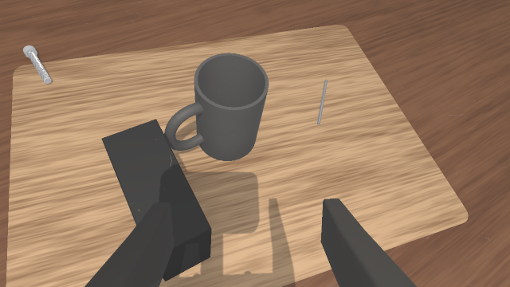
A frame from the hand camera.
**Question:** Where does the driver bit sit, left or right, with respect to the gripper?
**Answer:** right

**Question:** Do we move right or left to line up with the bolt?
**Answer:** left

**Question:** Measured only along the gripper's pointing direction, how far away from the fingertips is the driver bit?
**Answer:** around 27.8 centimetres

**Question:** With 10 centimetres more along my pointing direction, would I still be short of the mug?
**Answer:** yes

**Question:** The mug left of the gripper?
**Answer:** yes

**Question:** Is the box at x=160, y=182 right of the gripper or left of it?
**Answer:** left

